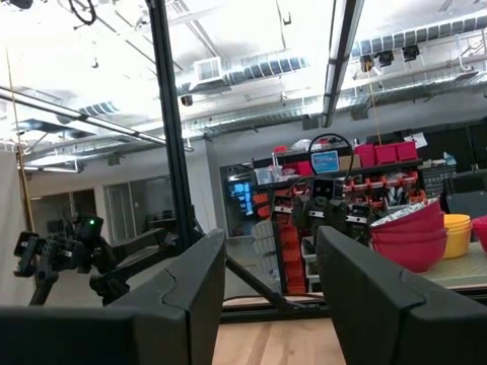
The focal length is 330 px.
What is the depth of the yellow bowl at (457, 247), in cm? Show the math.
Real span ≈ 4.7 cm
Edge pixels: (455, 256), (459, 230)
Span in the image = √((459 - 455)² + (256 - 230)²) = 26 px
Distance from the camera = focal length × real span / span in the image = 330 × 4.7 / 26 = 59.7 cm
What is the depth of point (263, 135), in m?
4.889
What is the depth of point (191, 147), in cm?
492.5
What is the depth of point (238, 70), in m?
3.694
